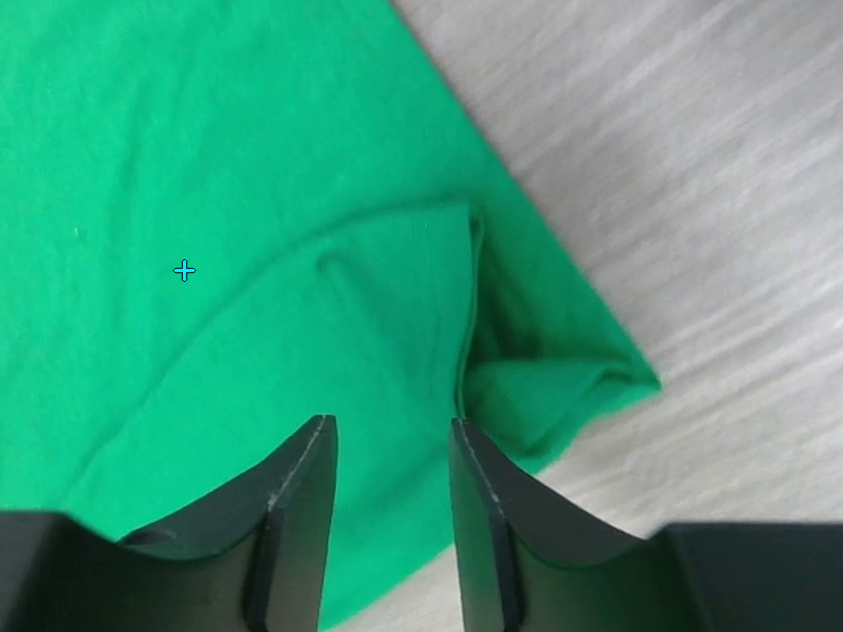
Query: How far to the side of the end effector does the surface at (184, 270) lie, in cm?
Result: Left: 9 cm.
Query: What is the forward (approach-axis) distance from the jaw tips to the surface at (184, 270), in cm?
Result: ~11 cm.
